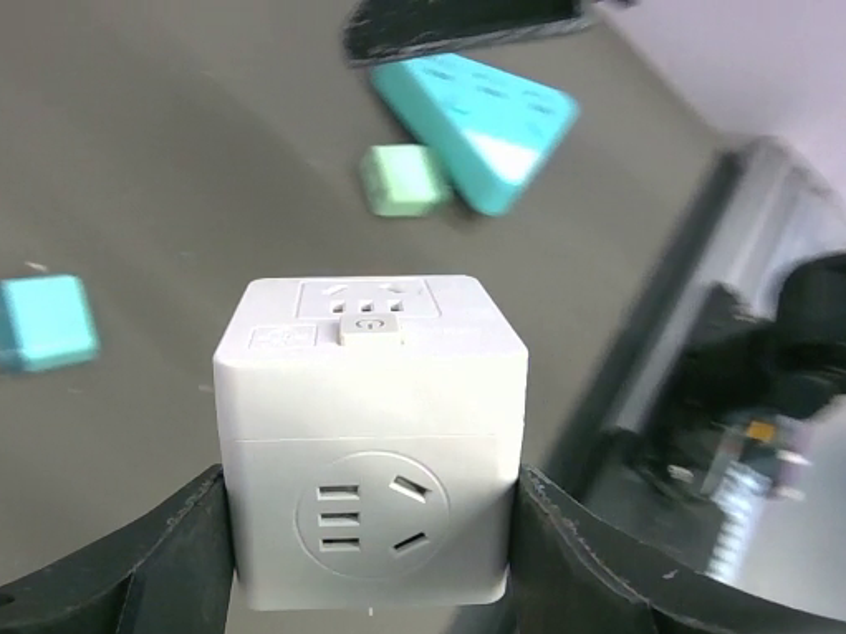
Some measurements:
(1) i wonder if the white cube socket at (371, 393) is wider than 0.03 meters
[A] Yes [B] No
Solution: A
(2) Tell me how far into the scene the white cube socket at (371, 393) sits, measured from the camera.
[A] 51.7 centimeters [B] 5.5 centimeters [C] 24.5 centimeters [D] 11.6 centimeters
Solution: D
